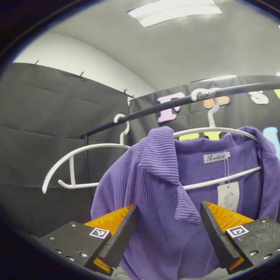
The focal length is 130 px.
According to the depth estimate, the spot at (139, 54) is 1697 mm from the camera.
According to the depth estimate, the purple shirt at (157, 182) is 125 mm from the camera.
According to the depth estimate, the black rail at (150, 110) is 281 mm from the camera.
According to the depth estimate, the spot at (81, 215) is 693 mm from the camera.
